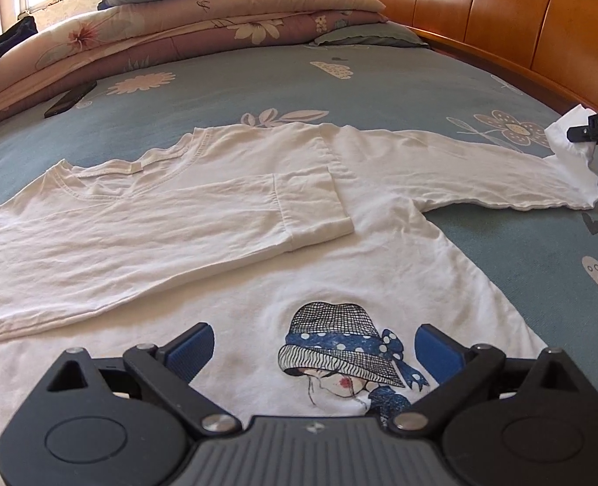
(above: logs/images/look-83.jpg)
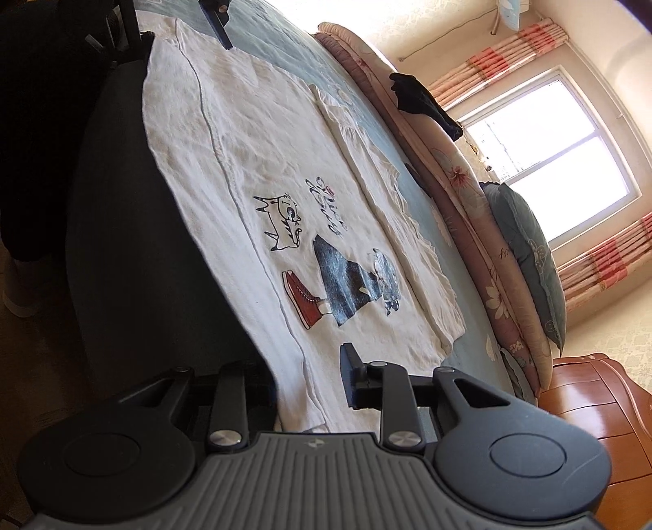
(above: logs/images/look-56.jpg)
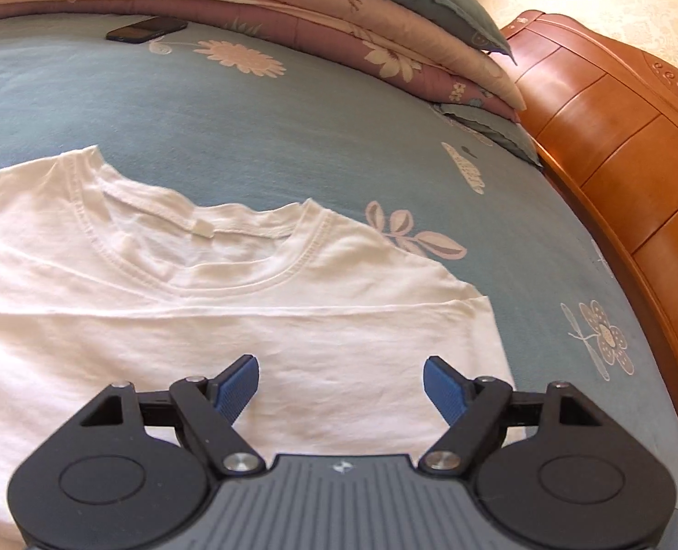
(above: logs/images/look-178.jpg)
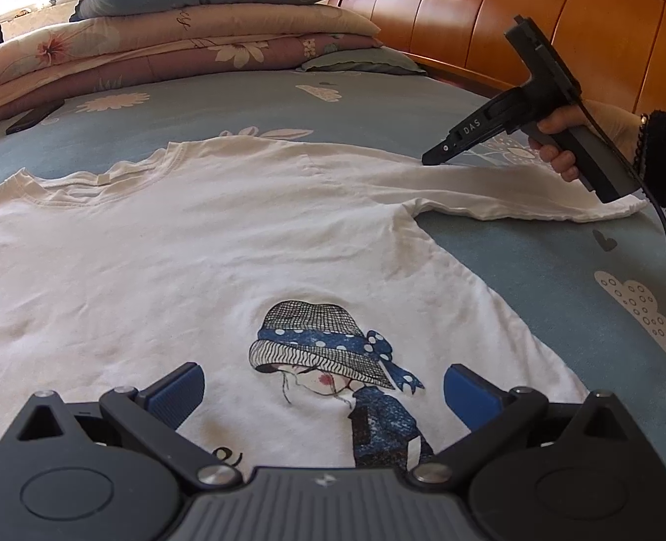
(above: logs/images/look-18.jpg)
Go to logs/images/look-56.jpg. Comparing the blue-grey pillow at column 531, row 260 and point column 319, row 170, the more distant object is the blue-grey pillow at column 531, row 260.
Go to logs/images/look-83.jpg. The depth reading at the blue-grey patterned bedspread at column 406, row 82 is 56 centimetres.
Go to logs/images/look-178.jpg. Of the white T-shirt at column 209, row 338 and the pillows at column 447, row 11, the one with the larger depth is the pillows.
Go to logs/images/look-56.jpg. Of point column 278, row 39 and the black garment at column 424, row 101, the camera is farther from the black garment at column 424, row 101.
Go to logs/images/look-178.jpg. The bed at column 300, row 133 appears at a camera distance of 34 centimetres.
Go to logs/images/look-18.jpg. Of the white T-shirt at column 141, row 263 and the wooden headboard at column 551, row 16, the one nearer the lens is the white T-shirt.
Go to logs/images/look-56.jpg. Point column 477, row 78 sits 196 centimetres from the camera.
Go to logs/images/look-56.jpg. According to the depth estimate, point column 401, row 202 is 56 centimetres from the camera.
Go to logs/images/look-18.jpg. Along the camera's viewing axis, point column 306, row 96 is 60 centimetres out.
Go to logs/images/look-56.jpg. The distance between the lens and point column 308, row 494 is 4 centimetres.
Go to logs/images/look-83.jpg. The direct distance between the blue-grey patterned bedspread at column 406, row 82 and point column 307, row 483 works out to 66 centimetres.
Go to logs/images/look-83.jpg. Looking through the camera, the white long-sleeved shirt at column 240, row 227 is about 25 centimetres away.
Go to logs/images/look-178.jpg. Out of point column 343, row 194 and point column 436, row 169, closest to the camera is point column 343, row 194.
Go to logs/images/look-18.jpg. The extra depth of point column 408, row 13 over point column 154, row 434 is 97 centimetres.
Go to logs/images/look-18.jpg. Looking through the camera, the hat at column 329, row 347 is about 18 centimetres away.
